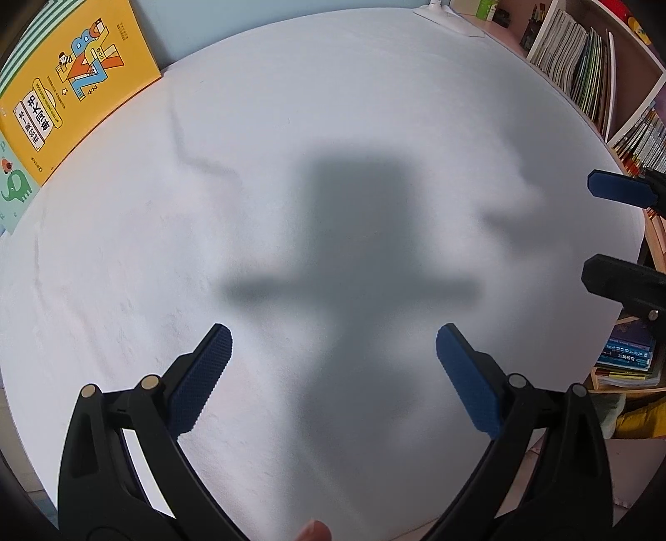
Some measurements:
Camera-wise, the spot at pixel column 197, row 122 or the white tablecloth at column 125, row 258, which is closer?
the white tablecloth at column 125, row 258
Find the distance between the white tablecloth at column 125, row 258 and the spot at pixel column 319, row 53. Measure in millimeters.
~332 mm
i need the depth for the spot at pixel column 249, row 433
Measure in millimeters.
~138 mm
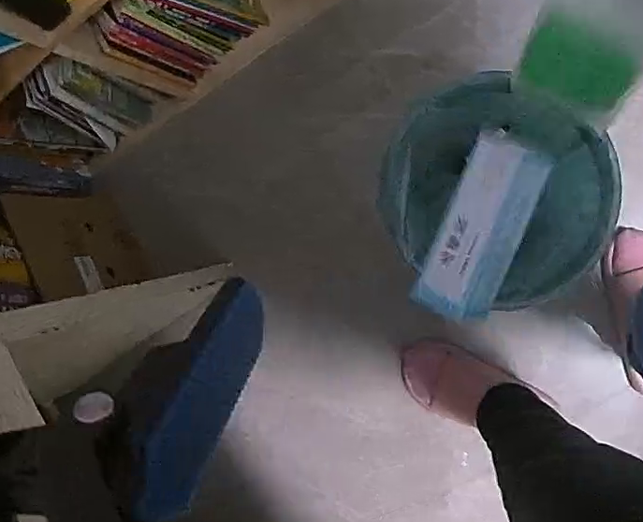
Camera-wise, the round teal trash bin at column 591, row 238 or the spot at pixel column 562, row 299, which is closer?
the round teal trash bin at column 591, row 238
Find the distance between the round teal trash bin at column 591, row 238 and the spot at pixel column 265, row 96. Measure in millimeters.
~560 mm
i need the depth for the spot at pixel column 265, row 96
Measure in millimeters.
~906 mm
